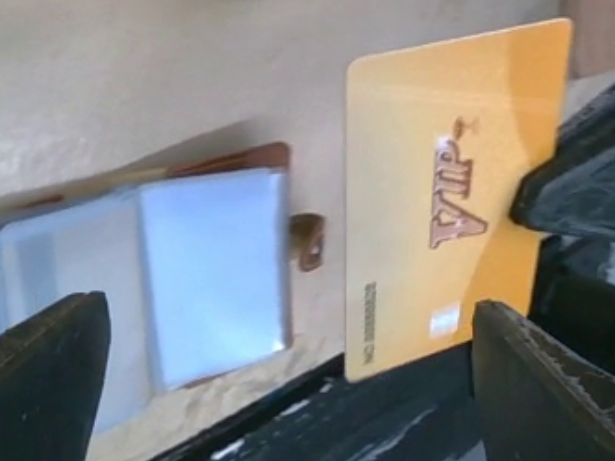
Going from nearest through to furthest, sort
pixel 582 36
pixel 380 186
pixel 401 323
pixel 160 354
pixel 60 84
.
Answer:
pixel 380 186, pixel 401 323, pixel 60 84, pixel 160 354, pixel 582 36

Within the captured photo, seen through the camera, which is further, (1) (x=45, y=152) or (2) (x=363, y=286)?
(1) (x=45, y=152)

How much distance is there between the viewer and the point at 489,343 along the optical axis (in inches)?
5.01

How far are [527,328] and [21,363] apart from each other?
2.86 inches

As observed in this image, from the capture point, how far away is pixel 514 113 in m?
0.173

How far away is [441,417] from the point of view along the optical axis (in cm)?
53.6

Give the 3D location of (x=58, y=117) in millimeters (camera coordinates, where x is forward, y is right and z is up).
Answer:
(285, -89, 41)

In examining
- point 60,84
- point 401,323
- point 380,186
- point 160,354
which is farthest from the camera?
point 160,354

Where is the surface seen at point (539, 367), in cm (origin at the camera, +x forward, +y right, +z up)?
(10.5, 3.1, -1.8)

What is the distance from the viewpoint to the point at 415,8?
41.4cm

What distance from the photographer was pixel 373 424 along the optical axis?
1.573ft

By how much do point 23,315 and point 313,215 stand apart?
0.141 meters

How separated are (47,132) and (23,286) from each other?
54 mm

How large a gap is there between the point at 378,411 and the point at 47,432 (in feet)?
1.261

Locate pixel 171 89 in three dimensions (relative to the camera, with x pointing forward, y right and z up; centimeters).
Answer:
(31.7, -5.4, 5.6)

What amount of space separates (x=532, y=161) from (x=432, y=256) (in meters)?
0.032

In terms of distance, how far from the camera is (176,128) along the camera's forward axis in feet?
1.064

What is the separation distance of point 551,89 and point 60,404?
0.120 metres

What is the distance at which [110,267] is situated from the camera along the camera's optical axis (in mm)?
303

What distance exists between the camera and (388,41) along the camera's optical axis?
1.325 ft

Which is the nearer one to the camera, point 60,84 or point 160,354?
point 60,84

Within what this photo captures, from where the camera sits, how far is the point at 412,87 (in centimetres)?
15.7

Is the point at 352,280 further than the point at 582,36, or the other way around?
the point at 582,36
